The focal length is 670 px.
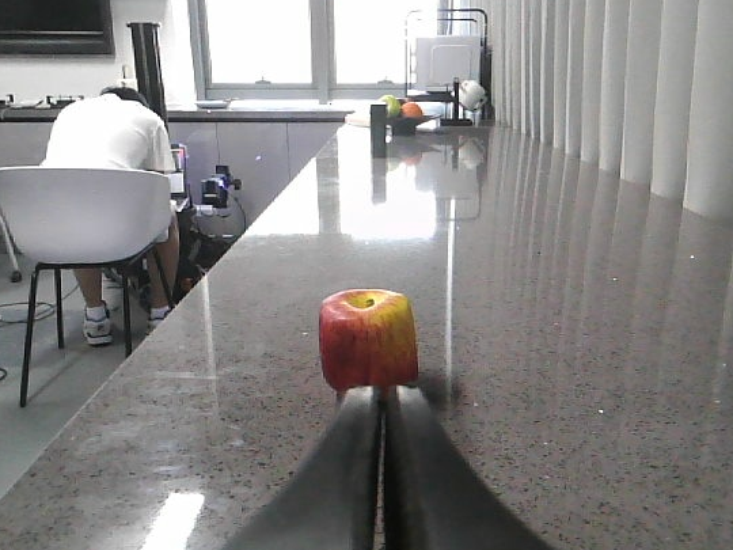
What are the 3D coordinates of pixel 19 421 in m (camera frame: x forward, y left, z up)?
(2.233, 1.126, -0.477)

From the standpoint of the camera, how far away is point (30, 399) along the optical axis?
2.382 meters

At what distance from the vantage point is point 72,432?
420mm

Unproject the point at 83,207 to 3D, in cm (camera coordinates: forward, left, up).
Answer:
(224.1, 93.1, 22.4)

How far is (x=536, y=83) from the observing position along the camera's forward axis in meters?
2.156

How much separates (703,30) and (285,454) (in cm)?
91.9

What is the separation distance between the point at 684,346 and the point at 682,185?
695 millimetres

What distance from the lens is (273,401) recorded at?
449 millimetres

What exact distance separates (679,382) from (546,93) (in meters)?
1.710

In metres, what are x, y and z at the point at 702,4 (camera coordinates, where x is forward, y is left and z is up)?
(0.969, -0.491, 0.395)

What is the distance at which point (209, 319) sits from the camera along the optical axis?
0.604 metres

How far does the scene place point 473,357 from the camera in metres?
0.511

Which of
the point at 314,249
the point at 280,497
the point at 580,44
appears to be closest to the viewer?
the point at 280,497

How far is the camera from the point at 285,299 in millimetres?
658

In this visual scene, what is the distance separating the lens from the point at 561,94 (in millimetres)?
1852

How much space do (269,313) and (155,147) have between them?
235.2 cm

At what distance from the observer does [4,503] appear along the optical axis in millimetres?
351

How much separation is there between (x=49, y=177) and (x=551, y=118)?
1578 millimetres

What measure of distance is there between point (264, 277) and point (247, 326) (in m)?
0.151

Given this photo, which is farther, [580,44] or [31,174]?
[31,174]

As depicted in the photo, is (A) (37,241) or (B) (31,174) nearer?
(B) (31,174)

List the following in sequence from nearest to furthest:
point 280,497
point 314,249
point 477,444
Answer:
point 280,497
point 477,444
point 314,249

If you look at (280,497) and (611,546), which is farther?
(611,546)
